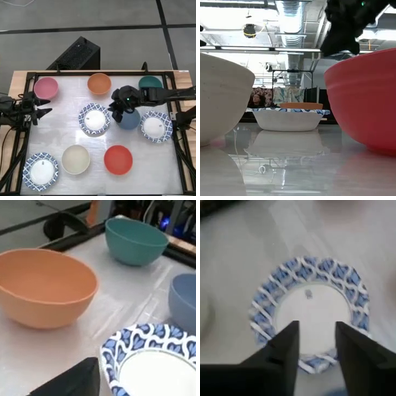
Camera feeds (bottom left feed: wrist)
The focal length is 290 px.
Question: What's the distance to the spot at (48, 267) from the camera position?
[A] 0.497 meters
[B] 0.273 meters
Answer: [A]

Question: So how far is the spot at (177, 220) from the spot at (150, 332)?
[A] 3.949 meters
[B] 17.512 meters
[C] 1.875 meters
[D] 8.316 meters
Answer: [C]

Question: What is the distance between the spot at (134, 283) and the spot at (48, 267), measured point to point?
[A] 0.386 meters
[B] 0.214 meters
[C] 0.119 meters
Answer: [B]

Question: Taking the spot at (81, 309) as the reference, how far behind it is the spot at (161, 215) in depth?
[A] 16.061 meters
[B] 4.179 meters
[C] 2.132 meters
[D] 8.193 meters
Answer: [C]

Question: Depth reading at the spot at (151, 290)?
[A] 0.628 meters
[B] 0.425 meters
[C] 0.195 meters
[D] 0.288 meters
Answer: [A]

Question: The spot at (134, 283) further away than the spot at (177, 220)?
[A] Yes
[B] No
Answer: [B]

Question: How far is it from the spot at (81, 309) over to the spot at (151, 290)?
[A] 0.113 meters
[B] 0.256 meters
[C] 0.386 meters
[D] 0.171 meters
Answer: [B]

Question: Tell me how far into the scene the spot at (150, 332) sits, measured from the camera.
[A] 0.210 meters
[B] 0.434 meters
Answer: [B]

